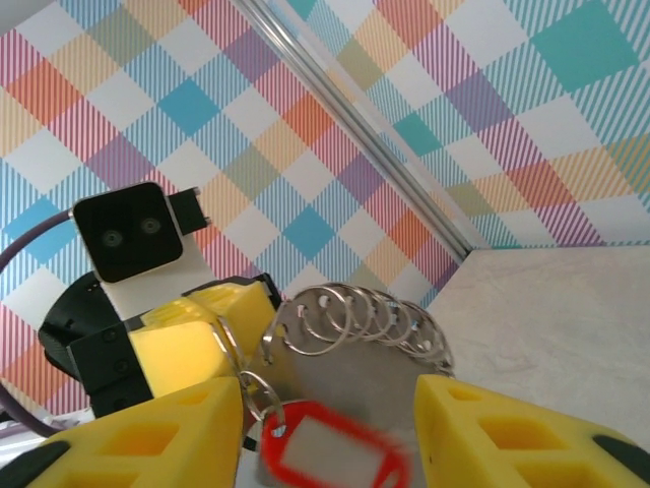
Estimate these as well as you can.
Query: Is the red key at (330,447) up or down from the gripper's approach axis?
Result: Down
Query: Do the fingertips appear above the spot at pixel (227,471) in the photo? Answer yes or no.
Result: Yes
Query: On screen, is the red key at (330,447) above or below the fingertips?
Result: Below
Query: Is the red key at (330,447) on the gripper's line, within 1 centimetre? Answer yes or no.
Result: No
